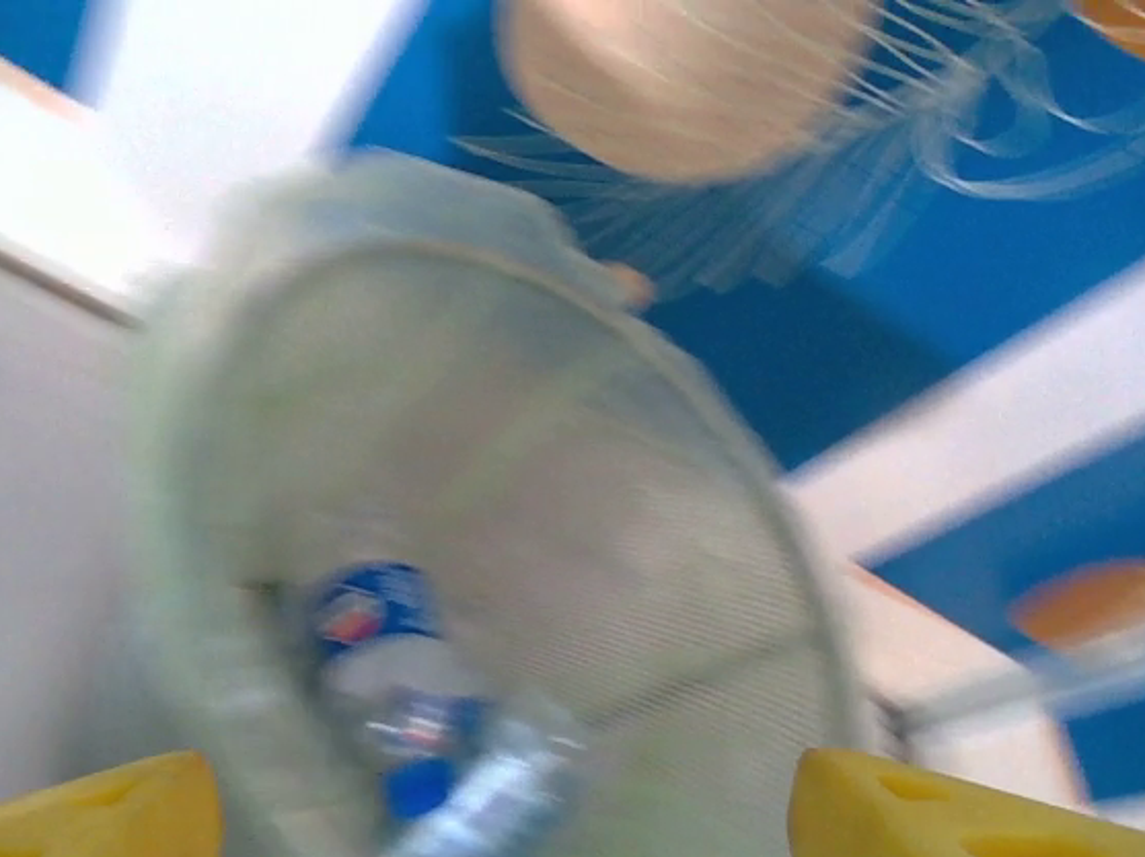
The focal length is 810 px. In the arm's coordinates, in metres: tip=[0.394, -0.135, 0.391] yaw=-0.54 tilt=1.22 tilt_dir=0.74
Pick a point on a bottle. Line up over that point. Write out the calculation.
Bottle: pixel (519, 792)
Going straight down, the gripper lands: below the image
Error right in the image ≈ 0.178 m
Error up in the image ≈ 0.092 m
Image right, in the arm's axes = (cos(yaw), sin(yaw)) = (cos(-0.54), sin(-0.54)) = (0.858, -0.514)
Image up, in the arm's axes = (-sin(yaw), cos(yaw)) = (0.514, 0.858)
Move = error right * image right + error up * image up = 0.178 * (0.858, -0.514) + 0.092 * (0.514, 0.858) = (0.200, -0.013) m
New position = tip + move = (0.394, -0.135) + (0.200, -0.013) = (0.594, -0.148) m
Length of the move = sqrt(0.200^2 + (-0.013)^2) = 0.200 m
Already lined up (within 0.02 m)? 0.200 >= 0.02, so no
